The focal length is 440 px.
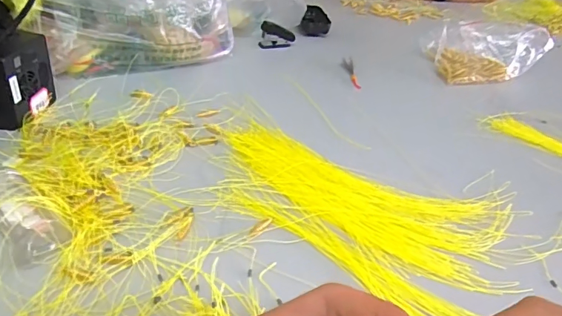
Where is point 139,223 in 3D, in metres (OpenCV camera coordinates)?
(-0.107, 0.050, 0.330)

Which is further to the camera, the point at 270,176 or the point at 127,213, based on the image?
the point at 270,176

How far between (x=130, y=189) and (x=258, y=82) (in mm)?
265

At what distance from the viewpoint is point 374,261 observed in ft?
1.05

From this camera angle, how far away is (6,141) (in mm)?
392

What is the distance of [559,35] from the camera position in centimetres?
89.7

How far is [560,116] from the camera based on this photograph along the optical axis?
561mm

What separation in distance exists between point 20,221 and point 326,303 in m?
0.21

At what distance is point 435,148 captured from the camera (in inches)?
18.54

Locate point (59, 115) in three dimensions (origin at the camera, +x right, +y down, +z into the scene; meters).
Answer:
(-0.226, -0.043, 0.444)

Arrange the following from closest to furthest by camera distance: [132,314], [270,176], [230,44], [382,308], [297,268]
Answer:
[382,308] < [132,314] < [297,268] < [270,176] < [230,44]

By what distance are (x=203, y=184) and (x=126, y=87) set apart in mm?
198

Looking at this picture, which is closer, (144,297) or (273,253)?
(144,297)

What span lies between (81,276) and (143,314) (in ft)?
0.17

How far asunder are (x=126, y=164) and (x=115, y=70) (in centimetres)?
20.7

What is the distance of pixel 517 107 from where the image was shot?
57.2 centimetres

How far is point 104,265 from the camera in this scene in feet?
0.95

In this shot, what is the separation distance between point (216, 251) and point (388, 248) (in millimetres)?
130

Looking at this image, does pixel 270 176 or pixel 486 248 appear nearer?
pixel 486 248

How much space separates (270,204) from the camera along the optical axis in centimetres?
36.6

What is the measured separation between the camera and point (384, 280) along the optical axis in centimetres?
30.8

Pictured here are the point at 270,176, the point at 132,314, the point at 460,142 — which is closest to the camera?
the point at 132,314

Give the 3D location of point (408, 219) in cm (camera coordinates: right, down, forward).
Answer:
(10.7, 5.1, 36.5)
